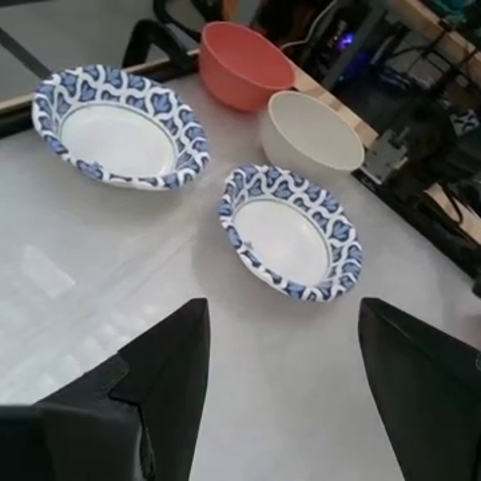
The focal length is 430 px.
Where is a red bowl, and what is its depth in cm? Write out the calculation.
Pixel: (250, 54)
Endpoints: (203, 30), (269, 96)
Size in pixels = sqrt((269 - 203)^2 + (96 - 30)^2) = 93 px
Physical size: about 13.6 cm
Distance from the camera = focal length * physical size / size in pixels = 430 * 13.6 / 93 = 62.9 cm
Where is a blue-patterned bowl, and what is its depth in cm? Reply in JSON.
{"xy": [111, 99], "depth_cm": 50.9}
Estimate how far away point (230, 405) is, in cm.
37.0
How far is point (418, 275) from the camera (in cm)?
61.5
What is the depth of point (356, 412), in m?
0.43
